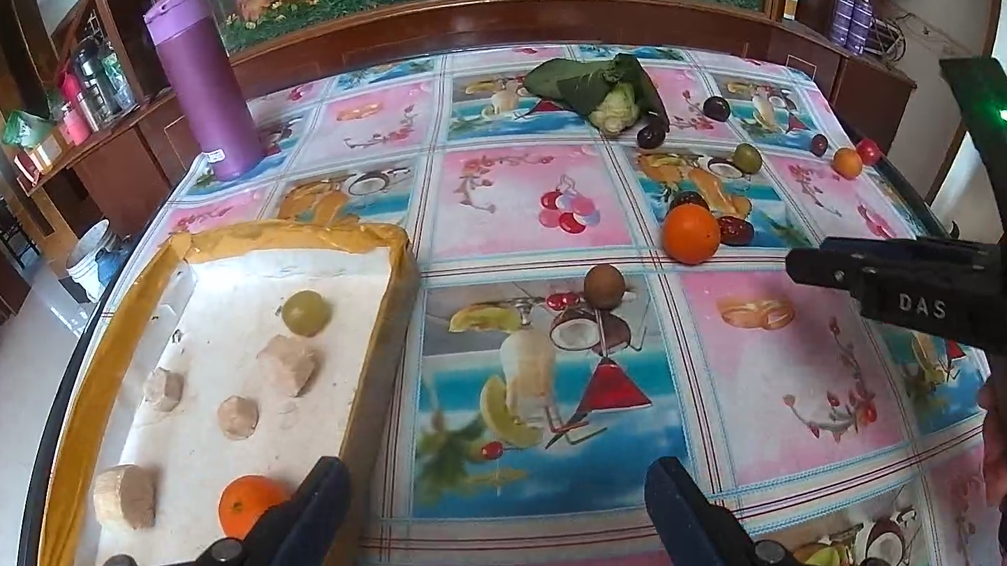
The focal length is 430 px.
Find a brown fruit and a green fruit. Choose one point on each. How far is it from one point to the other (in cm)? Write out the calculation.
Brown fruit: pixel (605, 285), depth ≈ 20.8 cm
Green fruit: pixel (306, 313), depth ≈ 21.5 cm
Gap in the image plane ≈ 15.7 cm
Depth gap = 21.5 − 20.8 = 0.7 cm
Distance = √(gap in the image plane² + depth gap²) = √(15.7² + 0.7²) = 15.7 cm
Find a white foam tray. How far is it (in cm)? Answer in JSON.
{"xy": [392, 255], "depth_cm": 20.9}
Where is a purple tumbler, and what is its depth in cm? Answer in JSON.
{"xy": [204, 81], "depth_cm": 27.5}
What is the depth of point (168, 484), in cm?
18.0
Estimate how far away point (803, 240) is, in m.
0.245
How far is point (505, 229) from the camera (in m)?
0.264
